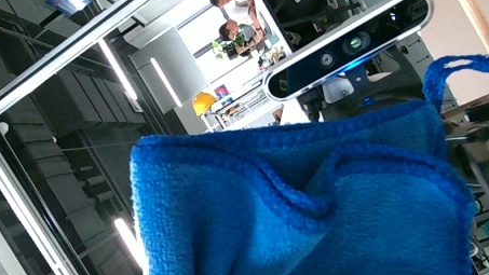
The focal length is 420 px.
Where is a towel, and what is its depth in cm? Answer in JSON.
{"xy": [311, 239], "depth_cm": 13.0}
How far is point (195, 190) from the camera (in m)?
0.127
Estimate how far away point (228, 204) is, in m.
0.131
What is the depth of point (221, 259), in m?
0.132
